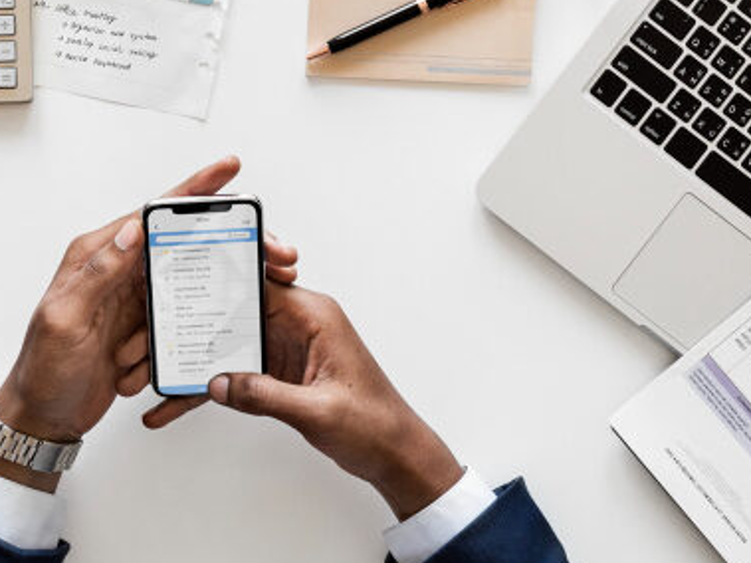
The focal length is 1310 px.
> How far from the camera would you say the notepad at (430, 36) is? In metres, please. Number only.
0.826
